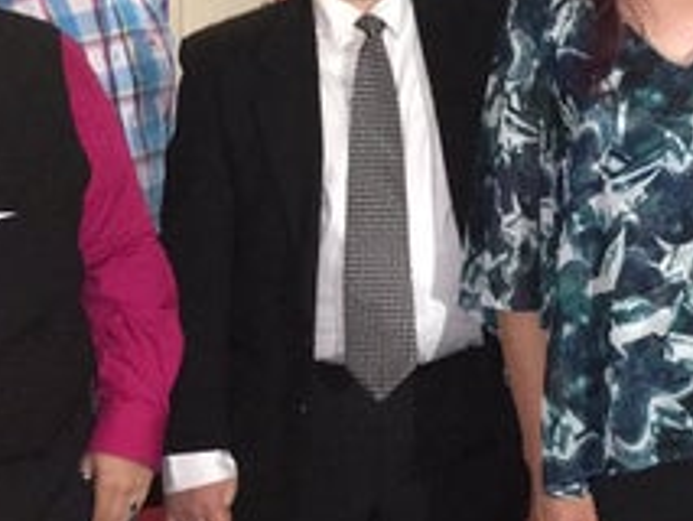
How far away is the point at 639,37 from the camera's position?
2270 mm

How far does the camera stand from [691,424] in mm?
2253

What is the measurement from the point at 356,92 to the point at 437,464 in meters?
0.50

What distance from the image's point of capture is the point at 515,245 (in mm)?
2356

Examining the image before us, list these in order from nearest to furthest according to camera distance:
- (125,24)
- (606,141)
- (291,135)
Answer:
1. (606,141)
2. (291,135)
3. (125,24)

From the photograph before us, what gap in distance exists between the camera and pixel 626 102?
2.24 m

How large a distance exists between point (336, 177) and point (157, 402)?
39 cm

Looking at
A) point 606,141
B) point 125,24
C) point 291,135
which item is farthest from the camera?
point 125,24

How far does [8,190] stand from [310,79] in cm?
49

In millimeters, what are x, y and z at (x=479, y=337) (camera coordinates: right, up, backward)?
(177, -101, -2717)

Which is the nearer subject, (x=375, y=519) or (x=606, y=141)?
(x=606, y=141)

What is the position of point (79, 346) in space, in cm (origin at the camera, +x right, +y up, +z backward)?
(-32, -10, -249)

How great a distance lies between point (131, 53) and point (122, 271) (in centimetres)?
87

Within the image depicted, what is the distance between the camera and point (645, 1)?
229 centimetres

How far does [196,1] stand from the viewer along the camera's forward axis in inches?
213

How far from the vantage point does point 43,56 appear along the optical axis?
2441 mm

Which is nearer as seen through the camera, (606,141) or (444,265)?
(606,141)

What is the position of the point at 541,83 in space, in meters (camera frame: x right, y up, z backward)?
(0.22, 0.20, -2.34)

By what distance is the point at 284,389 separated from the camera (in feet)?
8.81

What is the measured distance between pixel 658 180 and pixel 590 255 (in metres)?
0.12

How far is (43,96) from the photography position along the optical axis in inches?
95.1

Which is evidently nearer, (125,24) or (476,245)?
(476,245)

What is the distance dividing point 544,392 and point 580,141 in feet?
0.98
